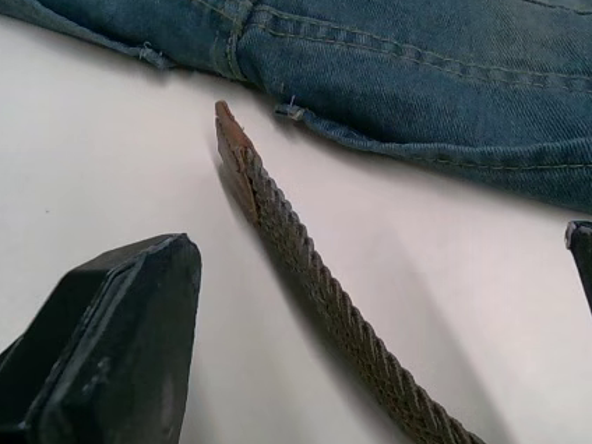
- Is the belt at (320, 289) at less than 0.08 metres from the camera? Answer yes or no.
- No.
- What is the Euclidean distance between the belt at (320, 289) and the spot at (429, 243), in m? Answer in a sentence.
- My estimate is 0.05 metres.
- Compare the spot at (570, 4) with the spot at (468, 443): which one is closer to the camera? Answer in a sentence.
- I'd say the spot at (468, 443).
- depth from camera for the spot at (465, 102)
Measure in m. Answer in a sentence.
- It's 0.19 metres away.
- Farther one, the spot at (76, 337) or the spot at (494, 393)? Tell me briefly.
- The spot at (494, 393), by depth.
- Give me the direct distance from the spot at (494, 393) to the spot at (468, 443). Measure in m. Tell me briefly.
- ~0.03 metres
